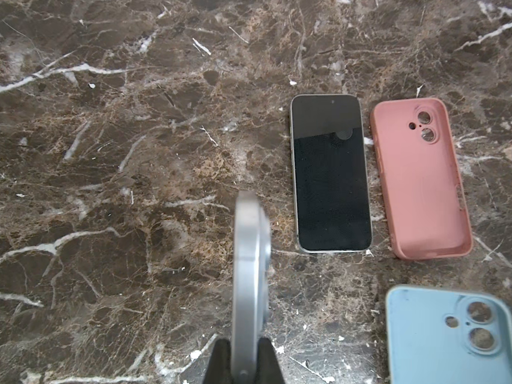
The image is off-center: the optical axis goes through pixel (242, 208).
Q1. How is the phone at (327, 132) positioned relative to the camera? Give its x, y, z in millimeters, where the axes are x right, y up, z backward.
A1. (86, 73, -248)

